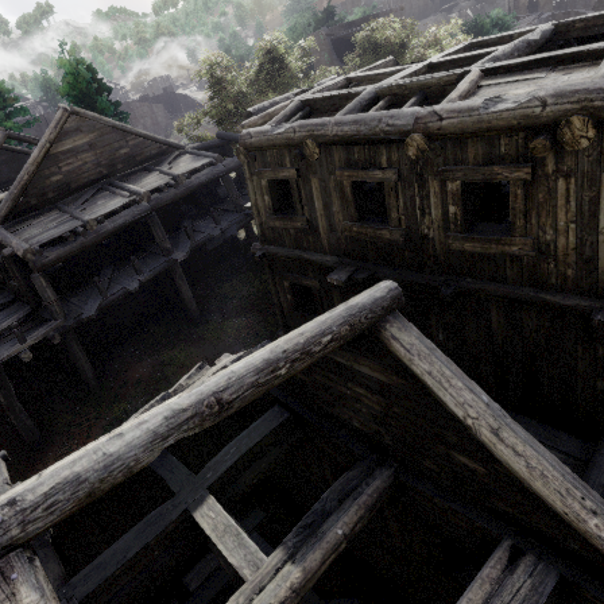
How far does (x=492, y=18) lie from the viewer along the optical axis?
97.8ft

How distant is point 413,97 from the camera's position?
8534 millimetres

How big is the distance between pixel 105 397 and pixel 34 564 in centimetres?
1258

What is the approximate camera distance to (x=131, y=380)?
15.8 metres

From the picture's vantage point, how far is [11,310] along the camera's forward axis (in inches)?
608

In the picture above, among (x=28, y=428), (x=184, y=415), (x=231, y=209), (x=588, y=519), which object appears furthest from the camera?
(x=231, y=209)

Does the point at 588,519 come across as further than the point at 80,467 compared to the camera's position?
Yes

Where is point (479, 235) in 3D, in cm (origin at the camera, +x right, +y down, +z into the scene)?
(281, -111, 720)

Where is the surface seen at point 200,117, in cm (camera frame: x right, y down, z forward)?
(-578, -1042, 2295)

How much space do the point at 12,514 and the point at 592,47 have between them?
9392mm

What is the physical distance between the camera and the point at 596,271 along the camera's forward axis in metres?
6.42

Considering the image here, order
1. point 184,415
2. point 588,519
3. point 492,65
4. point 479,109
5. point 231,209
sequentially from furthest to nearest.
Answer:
point 231,209 > point 492,65 > point 479,109 > point 588,519 > point 184,415

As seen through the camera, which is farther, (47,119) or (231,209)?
(47,119)

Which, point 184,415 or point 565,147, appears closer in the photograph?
point 184,415

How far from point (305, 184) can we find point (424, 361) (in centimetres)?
491

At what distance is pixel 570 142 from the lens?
5.66m

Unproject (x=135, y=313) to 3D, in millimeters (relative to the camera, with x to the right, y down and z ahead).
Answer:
(-7176, 472, 17980)

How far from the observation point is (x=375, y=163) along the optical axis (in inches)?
307

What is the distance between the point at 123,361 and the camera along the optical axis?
16.4 meters

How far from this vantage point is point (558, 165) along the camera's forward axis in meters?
5.94

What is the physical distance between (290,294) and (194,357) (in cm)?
670

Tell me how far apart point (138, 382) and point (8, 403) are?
4138mm

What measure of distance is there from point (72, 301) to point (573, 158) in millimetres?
15065
